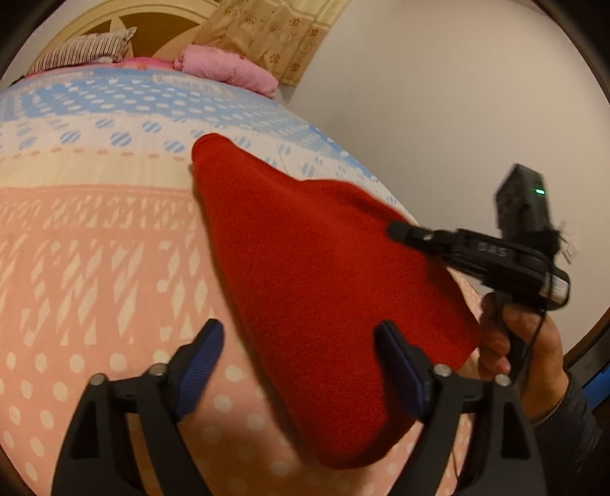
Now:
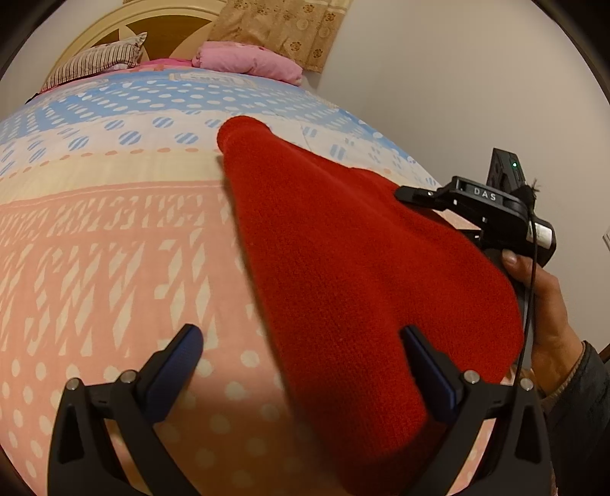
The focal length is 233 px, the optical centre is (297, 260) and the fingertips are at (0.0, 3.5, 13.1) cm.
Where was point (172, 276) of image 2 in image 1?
[171, 273]
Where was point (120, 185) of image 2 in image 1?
[115, 186]
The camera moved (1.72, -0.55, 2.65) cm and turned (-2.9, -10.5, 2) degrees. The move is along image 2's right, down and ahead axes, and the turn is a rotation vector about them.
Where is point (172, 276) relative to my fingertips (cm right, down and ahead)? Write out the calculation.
In image 1: (171, 273)
Lens distortion: large, but it has little effect on this depth
With the camera's turn undone = (171, 273) rotated by (2.9, 10.5, -2) degrees = (222, 264)
Parallax in x = 222 - 172 = 50 px
Pixels from centre = 222 - 297 = -75 px
Depth = (focal length * move right - pixels from centre * move ahead) / parallax = (233 * 1.72 - (-75) * 2.65) / 50 = (400.76 - (-198.75)) / 50 = 599.51 / 50 = 12.0 cm
Right of the camera: about -7.2 cm
Down from the camera: about 0.9 cm
Offset = (right, down, depth) - fingertips = (-7.2, 0.9, 12.0) - (0.0, 3.5, 13.1) = (-7.2, -2.6, -1.1) cm
Between the fingers? no
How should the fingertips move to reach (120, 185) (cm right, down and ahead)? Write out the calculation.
In image 1: (115, 186)
Lens distortion: large, but it has little effect on this depth
With the camera's turn undone = (115, 186) rotated by (2.9, 10.5, -2) degrees = (171, 187)
Parallax in x = 171 - 120 = 51 px
Pixels from centre = 171 - 297 = -126 px
Depth = (focal length * move right - pixels from centre * move ahead) / parallax = (233 * 1.72 - (-126) * 2.65) / 51 = (400.76 - (-333.9)) / 51 = 734.66 / 51 = 14.4 cm
Right of the camera: about -14.6 cm
Down from the camera: about -6.2 cm
Offset = (right, down, depth) - fingertips = (-14.6, -6.2, 14.4) - (0.0, 3.5, 13.1) = (-14.6, -9.7, 1.3) cm
Between the fingers? no
